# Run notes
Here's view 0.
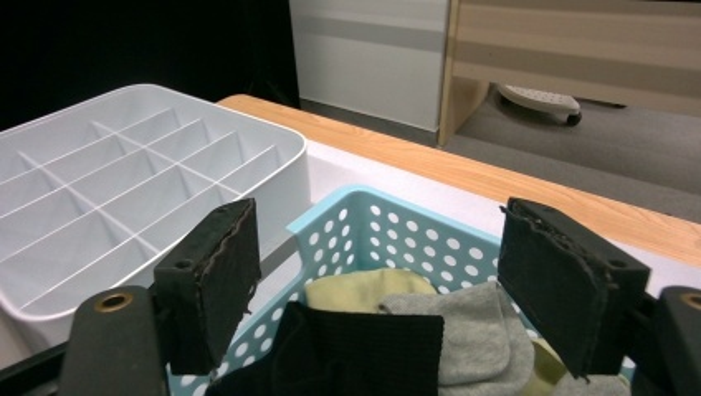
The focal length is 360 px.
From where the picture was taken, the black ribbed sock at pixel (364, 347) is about 209 millimetres away.
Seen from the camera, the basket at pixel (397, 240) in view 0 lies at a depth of 259 millimetres.
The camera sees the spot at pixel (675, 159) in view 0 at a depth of 1391 millimetres.
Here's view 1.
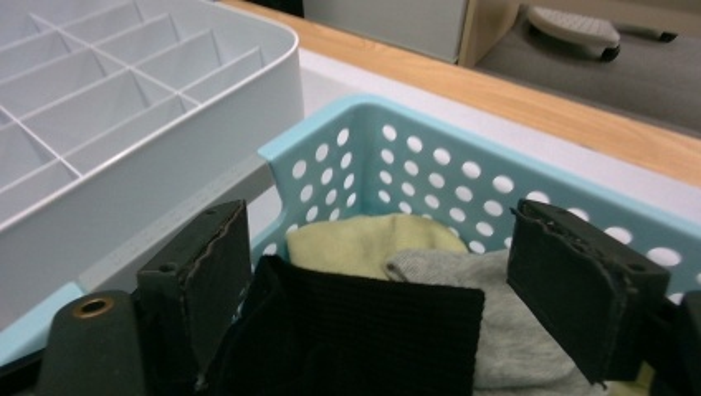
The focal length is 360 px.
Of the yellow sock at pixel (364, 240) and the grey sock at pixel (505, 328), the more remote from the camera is the yellow sock.
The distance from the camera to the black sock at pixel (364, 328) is 145 millimetres.
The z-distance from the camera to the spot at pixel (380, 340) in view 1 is 142 millimetres.
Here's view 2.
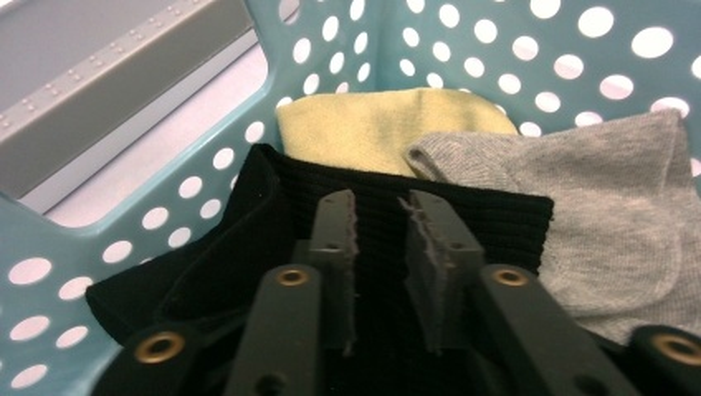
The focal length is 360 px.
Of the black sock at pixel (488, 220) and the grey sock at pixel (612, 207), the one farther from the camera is the grey sock.
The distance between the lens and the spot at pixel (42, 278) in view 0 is 284 millimetres.
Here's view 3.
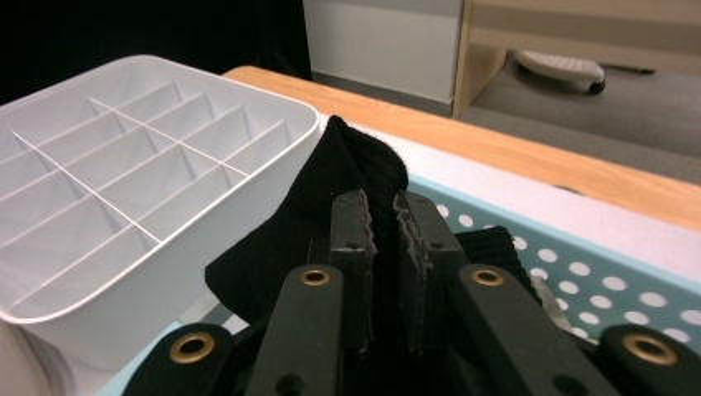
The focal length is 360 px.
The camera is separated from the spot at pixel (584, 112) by 1447 millimetres.
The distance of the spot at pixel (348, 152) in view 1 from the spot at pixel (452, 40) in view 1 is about 1338 millimetres.
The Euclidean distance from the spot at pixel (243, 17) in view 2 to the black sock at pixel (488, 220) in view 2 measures 89 millimetres.
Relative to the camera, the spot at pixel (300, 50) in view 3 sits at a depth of 1525 millimetres.
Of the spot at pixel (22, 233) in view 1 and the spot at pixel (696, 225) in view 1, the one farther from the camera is the spot at pixel (22, 233) in view 1.
